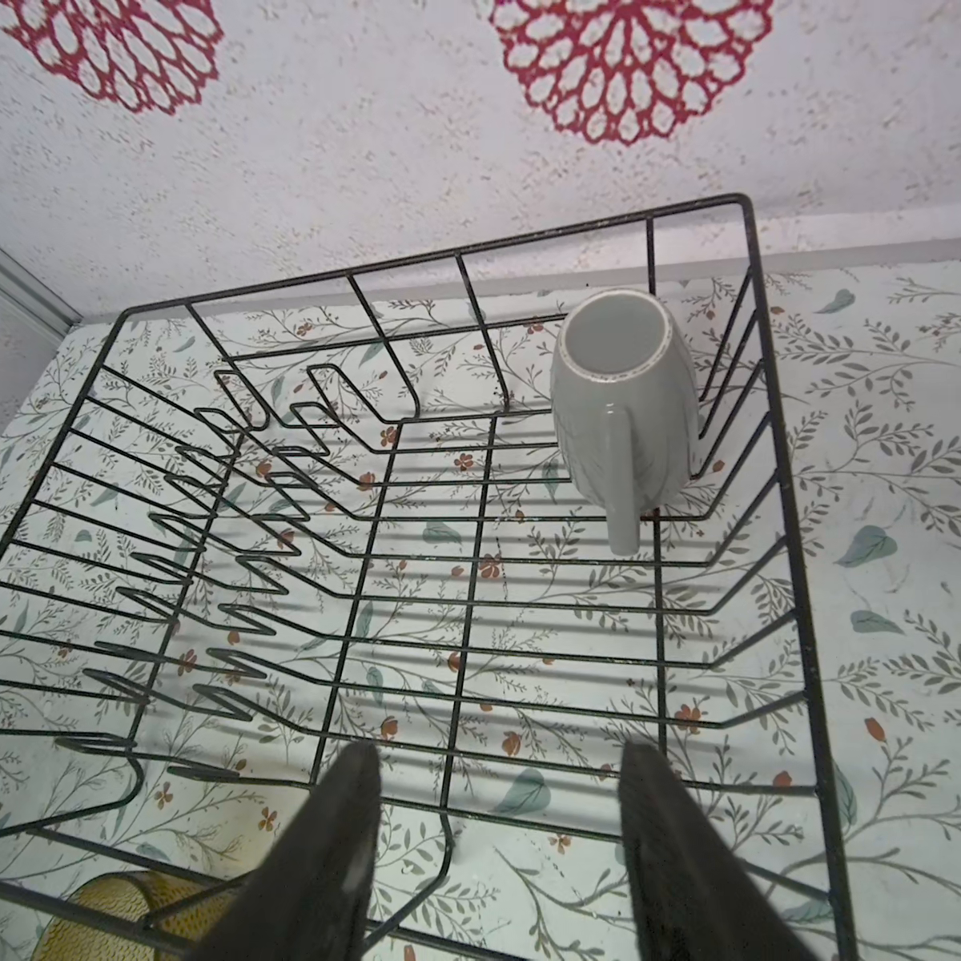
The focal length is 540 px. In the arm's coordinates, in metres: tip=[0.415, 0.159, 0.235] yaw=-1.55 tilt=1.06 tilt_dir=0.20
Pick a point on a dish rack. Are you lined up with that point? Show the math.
Dish rack: pixel (299, 562)
Going straight down, the gripper lands at: (635, 821)
Gap right in the picture: about -0.227 m
Gap up in the picture: about 0.156 m
Picture right, in the arm's axes = (cos(yaw), sin(yaw)) = (cos(-1.55), sin(-1.55)) = (0.021, -1.000)
Picture up, in the arm's axes = (-sin(yaw), cos(yaw)) = (1.000, 0.021)
Move = gap right * picture right + gap up * picture up = -0.227 * (0.021, -1.000) + 0.156 * (1.000, 0.021) = (0.151, 0.230) m
Goal = tip + move = (0.415, 0.159) + (0.151, 0.230) = (0.566, 0.389) m
Distance to move = sqrt(0.151^2 + 0.230^2) = 0.275 m
Lined up (within 0.02 m)? 0.275 >= 0.02, so no
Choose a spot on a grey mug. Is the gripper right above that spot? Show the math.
Grey mug: pixel (625, 395)
Going straight down, the gripper lands at: (635, 821)
Gap right in the picture: about 0.029 m
Gap up in the picture: about 0.149 m
Picture right, in the arm's axes = (cos(yaw), sin(yaw)) = (cos(-1.55), sin(-1.55)) = (0.021, -1.000)
Picture up, in the arm's axes = (-sin(yaw), cos(yaw)) = (1.000, 0.021)
Move = gap right * picture right + gap up * picture up = 0.029 * (0.021, -1.000) + 0.149 * (1.000, 0.021) = (0.150, -0.026) m
Goal = tip + move = (0.415, 0.159) + (0.150, -0.026) = (0.565, 0.133) m
Distance to move = sqrt(0.150^2 + (-0.026)^2) = 0.152 m
Lined up (within 0.02 m)? 0.152 >= 0.02, so no
